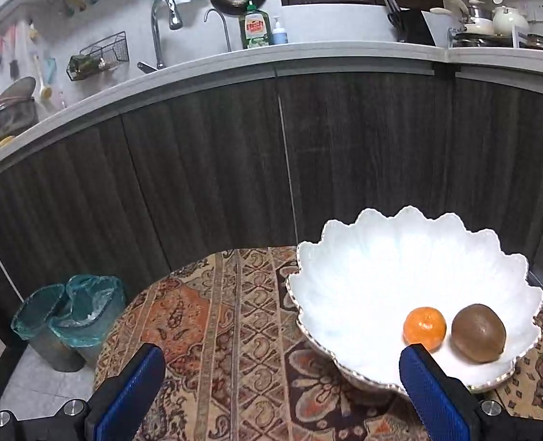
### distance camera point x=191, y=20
It's about 98.5 cm away.

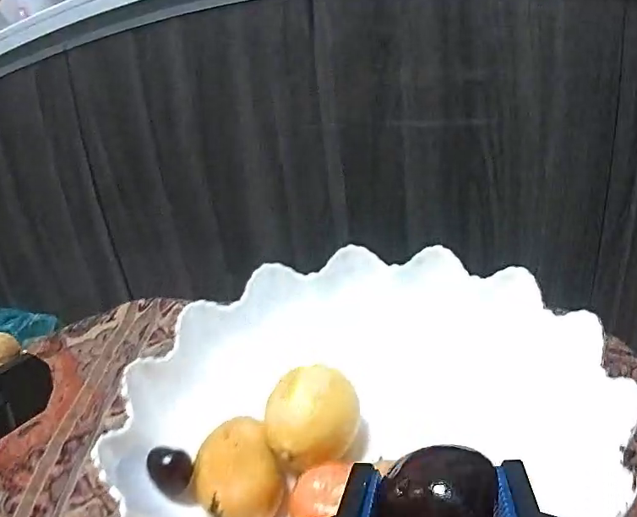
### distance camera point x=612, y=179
It's about 63.8 cm away.

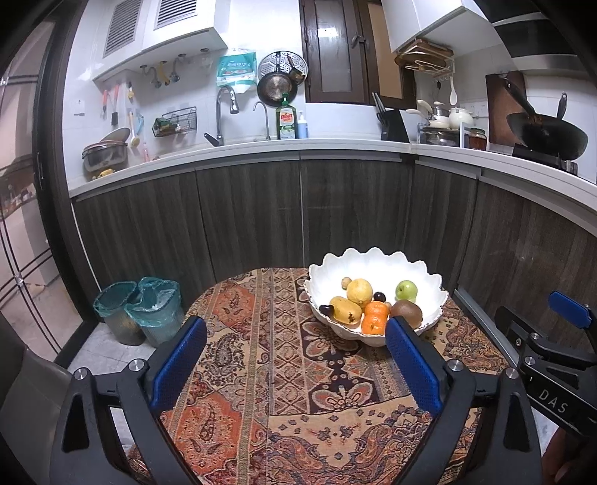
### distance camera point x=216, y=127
It's about 109.7 cm away.

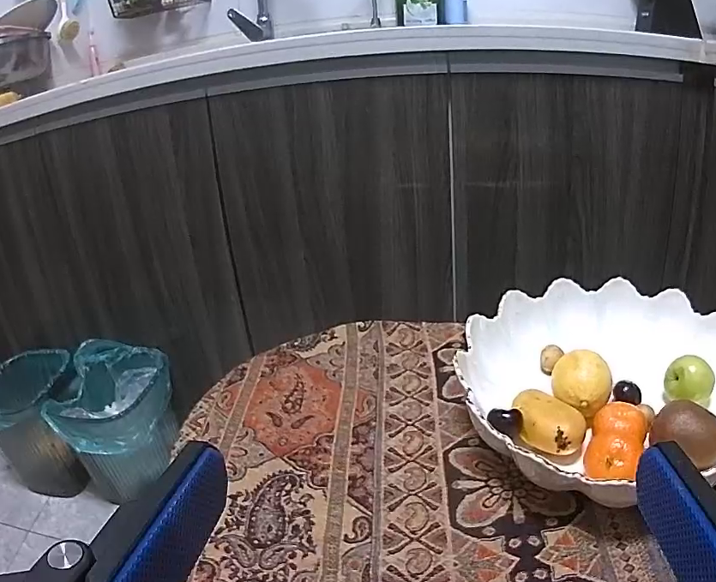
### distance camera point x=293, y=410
It's about 48.4 cm away.

